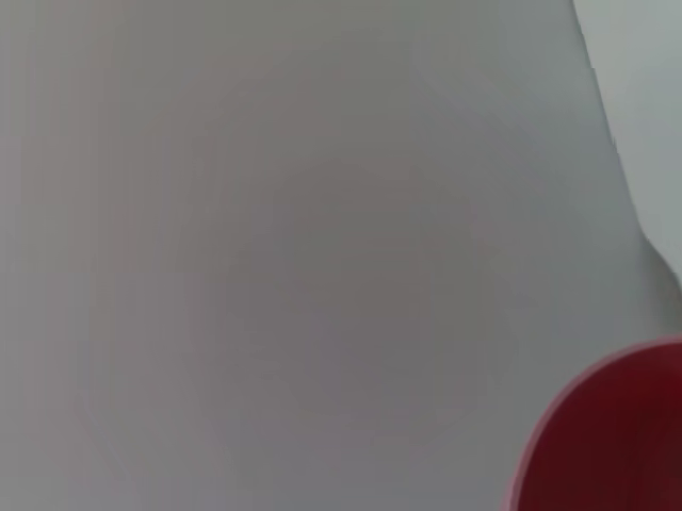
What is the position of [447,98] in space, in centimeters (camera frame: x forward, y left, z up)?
(52.8, -9.2, 13.0)

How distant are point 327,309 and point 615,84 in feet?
0.94

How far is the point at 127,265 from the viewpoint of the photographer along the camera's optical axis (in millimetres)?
481

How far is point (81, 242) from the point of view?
48.1 centimetres

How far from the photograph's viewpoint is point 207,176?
0.50 metres

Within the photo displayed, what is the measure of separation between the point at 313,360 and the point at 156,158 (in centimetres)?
19.5

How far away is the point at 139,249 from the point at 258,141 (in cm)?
12.3

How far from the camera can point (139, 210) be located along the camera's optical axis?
488mm

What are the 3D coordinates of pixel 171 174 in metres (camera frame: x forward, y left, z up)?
(0.495, 0.124, 0.064)

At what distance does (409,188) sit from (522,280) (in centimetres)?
11.0

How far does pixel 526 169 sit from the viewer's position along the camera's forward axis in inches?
20.30

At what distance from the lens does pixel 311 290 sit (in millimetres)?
486

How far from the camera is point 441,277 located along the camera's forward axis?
48.2 centimetres

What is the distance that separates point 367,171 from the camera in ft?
1.67
